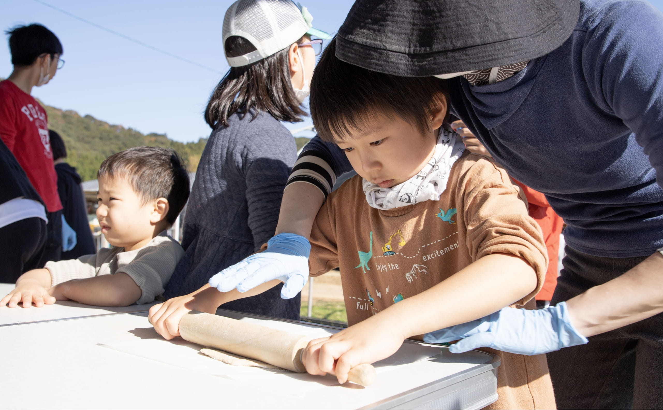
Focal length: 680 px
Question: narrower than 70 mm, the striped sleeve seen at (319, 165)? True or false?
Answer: False

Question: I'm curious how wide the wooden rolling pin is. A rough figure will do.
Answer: 41 mm

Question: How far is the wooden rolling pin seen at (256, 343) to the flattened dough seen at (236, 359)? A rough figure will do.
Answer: 38 mm

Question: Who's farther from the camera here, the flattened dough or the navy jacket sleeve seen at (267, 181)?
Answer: The navy jacket sleeve

